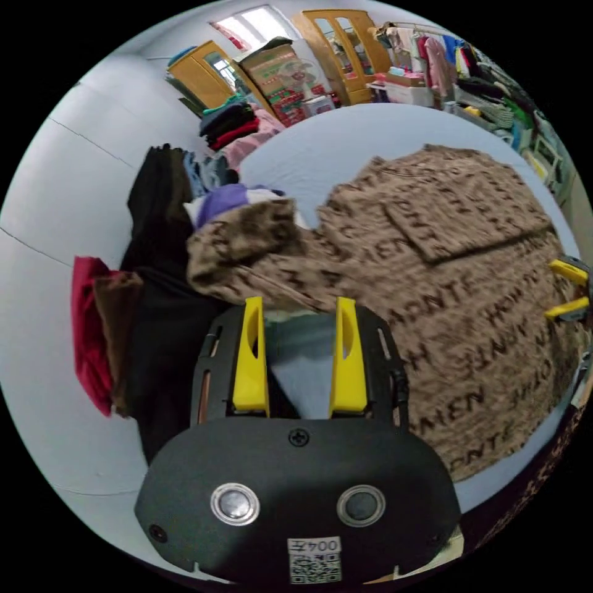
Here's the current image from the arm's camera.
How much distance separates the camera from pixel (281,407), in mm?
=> 281 millimeters.
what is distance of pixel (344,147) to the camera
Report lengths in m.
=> Pixel (344,147) sits about 0.392 meters away.
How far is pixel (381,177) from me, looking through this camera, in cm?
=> 31.0 centimeters, roughly.
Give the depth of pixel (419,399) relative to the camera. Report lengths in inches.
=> Depth: 8.1 inches.
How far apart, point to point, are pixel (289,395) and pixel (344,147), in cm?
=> Just about 66.5 centimeters.
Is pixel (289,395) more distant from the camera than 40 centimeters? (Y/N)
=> N.
